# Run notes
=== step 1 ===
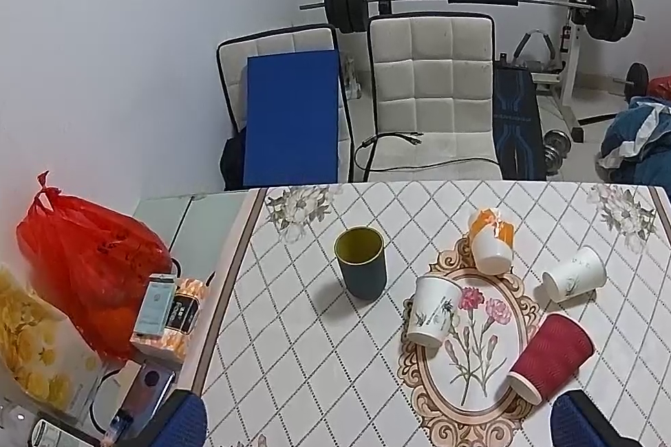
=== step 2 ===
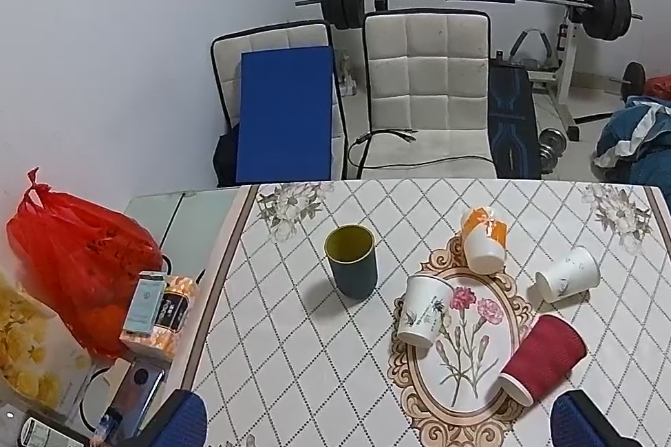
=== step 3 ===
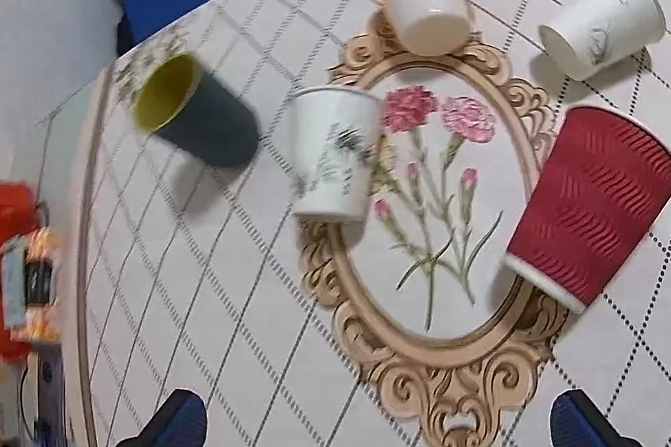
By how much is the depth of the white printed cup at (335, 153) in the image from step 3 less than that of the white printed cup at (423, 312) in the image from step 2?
0.303 m.
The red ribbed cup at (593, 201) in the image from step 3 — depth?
Around 0.209 m.
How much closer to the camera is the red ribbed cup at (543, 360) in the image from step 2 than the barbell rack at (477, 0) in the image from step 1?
1.152 m.
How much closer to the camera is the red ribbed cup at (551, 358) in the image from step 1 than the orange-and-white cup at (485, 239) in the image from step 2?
0.121 m.
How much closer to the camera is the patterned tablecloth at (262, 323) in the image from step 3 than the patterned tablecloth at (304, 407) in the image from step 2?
0.233 m.
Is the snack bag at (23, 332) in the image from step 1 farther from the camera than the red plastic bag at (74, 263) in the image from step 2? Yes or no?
No.
